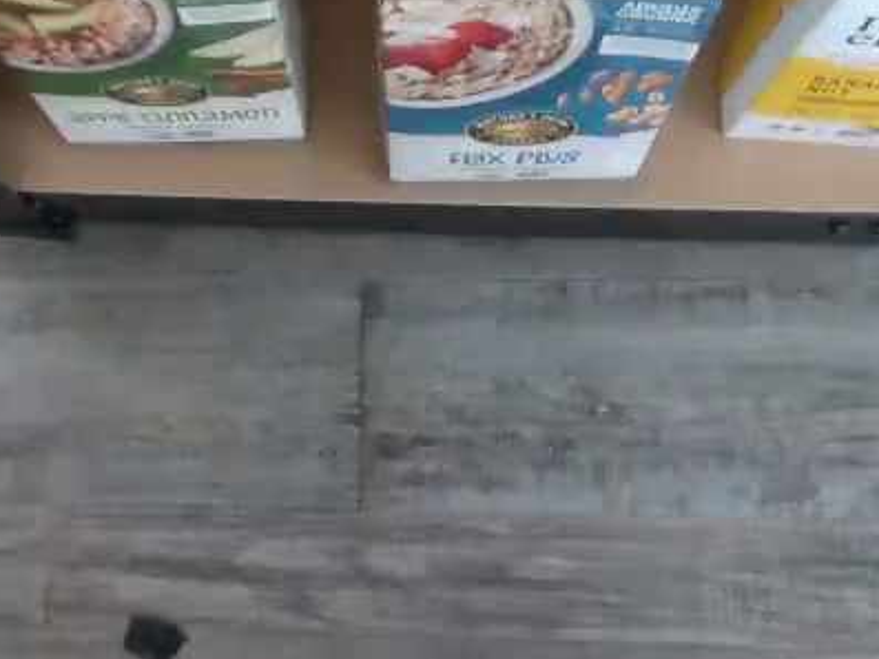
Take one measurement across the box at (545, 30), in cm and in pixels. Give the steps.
Actual span ≈ 12.3 cm
Edges: (381, 30), (707, 30)
Apparent span = 707 - 381 = 326 px
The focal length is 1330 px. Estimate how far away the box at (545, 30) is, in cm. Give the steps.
Distance = focal length * actual span / apparent span = 1330 * 12.3 / 326 = 50.2 cm
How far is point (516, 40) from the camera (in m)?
0.530
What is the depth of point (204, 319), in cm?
77.8
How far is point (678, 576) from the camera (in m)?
0.746
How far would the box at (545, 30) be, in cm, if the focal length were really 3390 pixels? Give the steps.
Distance = focal length * actual span / apparent span = 3390 * 12.3 / 326 = 127.9 cm
